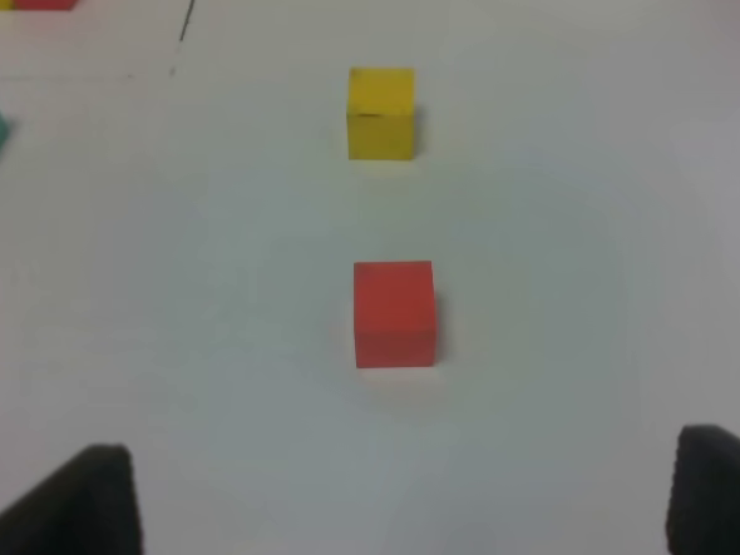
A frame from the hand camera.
> Roughly how far is pixel (470, 477) from pixel (489, 362) in the actual scene? I need it in m.
Around 0.064 m.
> Camera-to-pixel (439, 322) range? I need it in m.
I'd estimate 0.410 m.
> How much distance separates the camera from pixel (489, 362)? I need it in m.
Around 0.396 m.
> Tell me the distance between the camera and pixel (728, 495). I need it in m.
Estimated at 0.103 m.
